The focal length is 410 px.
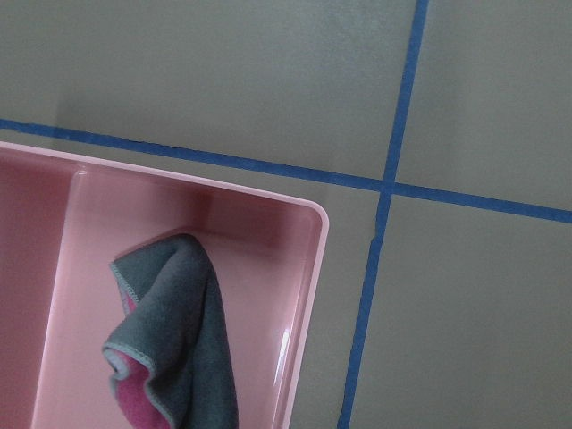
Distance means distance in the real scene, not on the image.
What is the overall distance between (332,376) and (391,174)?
0.184 m

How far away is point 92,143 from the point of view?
0.375m

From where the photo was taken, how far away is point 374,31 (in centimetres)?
35.2

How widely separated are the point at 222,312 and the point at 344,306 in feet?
0.353

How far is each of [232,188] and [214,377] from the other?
0.602 ft

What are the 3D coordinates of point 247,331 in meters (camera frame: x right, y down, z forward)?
(-0.036, 0.105, 0.368)

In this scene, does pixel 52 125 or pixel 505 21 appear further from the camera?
pixel 52 125

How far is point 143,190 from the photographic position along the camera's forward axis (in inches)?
14.65

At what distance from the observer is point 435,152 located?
1.153ft

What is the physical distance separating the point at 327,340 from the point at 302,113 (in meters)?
0.200

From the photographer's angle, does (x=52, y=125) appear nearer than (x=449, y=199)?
No

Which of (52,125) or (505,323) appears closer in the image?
(505,323)

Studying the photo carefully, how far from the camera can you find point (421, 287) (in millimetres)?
356

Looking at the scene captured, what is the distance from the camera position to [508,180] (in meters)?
0.347

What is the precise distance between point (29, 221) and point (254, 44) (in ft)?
0.784

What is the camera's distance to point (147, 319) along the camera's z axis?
11.75 inches

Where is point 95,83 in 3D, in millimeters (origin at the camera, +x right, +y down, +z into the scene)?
(-174, -117, 374)

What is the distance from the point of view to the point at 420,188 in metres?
0.354

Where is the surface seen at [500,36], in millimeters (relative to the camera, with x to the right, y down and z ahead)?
(178, -148, 344)

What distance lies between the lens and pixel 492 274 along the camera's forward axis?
0.351 meters
